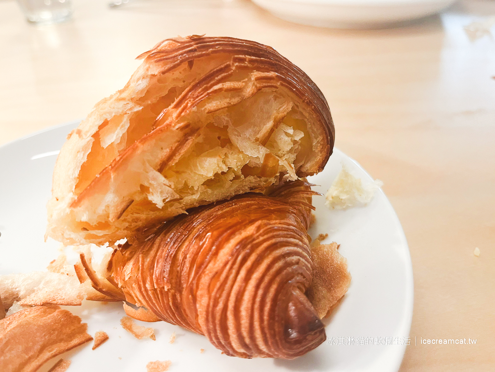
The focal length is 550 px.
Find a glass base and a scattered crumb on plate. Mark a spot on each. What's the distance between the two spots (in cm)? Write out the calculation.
Glass base: at (49, 16), depth ≈ 49.8 cm
Scattered crumb on plate: at (350, 191), depth ≈ 20.1 cm
Gap in the image plane ≈ 26.9 cm
Depth gap = 49.8 - 20.1 = 29.7 cm
Total distance = sqrt(gap in the image plane^2 + depth gap^2) = sqrt(26.9^2 + 29.7^2) = 40.1 cm
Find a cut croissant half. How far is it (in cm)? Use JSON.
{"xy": [187, 138], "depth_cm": 16.1}
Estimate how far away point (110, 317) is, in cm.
17.9
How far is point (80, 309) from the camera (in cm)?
18.1
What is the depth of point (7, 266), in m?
0.196
